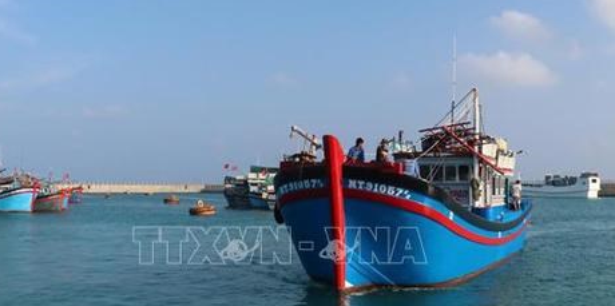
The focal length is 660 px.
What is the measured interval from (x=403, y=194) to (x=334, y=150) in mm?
2530

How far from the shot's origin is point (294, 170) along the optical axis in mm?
21595

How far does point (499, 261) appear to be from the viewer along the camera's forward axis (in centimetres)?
2992

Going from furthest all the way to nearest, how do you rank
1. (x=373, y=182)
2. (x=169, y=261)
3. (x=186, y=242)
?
1. (x=186, y=242)
2. (x=169, y=261)
3. (x=373, y=182)

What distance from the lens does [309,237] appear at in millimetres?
21645

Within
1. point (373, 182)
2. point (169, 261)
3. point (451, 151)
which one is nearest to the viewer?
point (373, 182)

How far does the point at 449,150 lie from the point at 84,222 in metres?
50.0

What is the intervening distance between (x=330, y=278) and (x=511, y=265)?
13.1 m

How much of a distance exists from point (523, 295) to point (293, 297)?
824 cm

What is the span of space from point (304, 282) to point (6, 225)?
1761 inches

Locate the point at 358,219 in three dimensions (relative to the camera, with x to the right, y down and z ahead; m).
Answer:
(1.61, 2.10, 20.83)

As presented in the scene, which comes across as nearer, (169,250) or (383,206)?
(383,206)

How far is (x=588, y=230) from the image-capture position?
189 ft

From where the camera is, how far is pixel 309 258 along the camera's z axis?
2224 centimetres

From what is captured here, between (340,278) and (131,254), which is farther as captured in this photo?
(131,254)

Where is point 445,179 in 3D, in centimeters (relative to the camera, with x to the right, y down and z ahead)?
(584, 113, 2817)

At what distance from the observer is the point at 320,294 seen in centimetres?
2249

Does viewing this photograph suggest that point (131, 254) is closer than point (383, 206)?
No

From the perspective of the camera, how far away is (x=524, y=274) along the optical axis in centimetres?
2913

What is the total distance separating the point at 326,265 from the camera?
2187 cm

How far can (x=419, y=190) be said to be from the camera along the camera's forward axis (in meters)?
20.7

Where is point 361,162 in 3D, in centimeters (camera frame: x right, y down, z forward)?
(175, 31, 2145)

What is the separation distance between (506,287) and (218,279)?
36.8 ft
